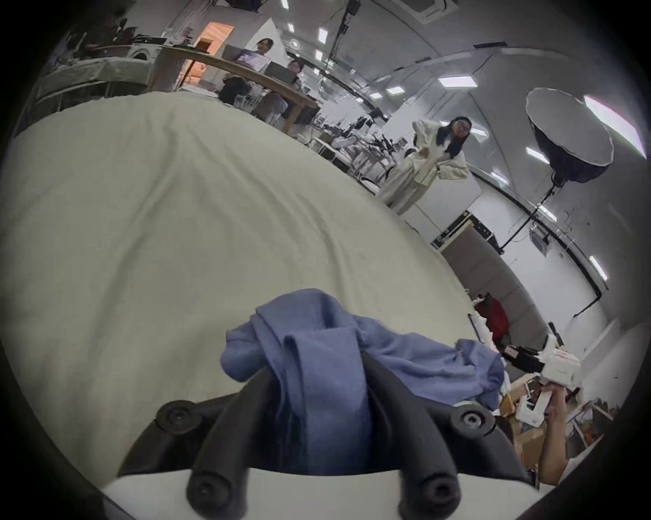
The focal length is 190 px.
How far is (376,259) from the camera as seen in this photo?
1.326 ft

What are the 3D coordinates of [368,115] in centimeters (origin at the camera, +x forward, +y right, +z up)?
(283.0, 76.9, 265.7)

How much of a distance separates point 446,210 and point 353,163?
6.751ft

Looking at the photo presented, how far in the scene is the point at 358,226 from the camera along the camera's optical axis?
1.560ft

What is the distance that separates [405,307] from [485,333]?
837mm

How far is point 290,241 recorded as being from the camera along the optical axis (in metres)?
0.249

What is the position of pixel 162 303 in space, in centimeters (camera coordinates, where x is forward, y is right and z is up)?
(10.2, -11.4, -3.0)

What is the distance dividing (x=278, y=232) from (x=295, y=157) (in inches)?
18.11

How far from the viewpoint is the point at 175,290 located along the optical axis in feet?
0.375

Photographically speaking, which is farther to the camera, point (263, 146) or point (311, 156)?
point (311, 156)

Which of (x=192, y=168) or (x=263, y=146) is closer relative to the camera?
(x=192, y=168)

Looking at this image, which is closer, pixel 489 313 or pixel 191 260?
pixel 191 260

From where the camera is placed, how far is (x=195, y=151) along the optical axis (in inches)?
9.82

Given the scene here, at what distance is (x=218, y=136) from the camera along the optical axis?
0.348 meters

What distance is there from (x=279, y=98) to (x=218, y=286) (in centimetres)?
238.8

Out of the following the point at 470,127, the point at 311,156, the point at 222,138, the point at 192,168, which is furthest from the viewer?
the point at 470,127

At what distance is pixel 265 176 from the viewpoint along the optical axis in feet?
1.130

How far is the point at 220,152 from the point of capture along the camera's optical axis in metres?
0.299

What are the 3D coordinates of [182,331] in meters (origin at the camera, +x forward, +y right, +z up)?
(0.101, -0.096, -0.048)

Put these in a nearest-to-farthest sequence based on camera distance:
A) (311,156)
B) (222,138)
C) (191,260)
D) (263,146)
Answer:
1. (191,260)
2. (222,138)
3. (263,146)
4. (311,156)

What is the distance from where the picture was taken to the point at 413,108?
4.085m

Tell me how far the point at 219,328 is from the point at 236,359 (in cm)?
4.4

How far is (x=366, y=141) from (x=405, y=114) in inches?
112.21
